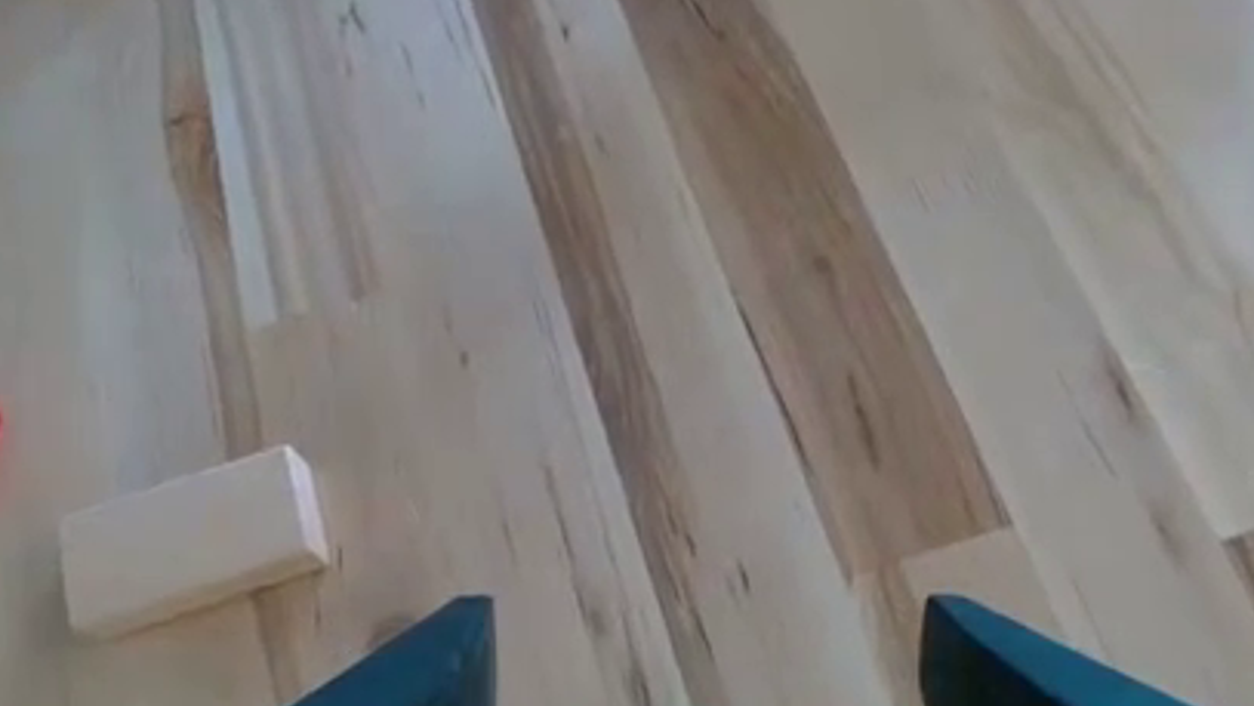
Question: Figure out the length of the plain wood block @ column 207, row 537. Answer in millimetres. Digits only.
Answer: 63

